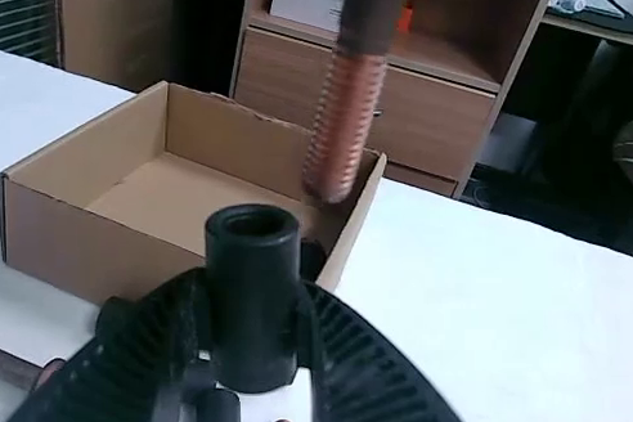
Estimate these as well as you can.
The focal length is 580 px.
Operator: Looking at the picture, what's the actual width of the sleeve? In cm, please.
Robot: 2.2 cm.
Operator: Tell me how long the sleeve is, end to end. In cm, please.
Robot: 4.2 cm.
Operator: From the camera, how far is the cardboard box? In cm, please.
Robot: 25.5 cm.
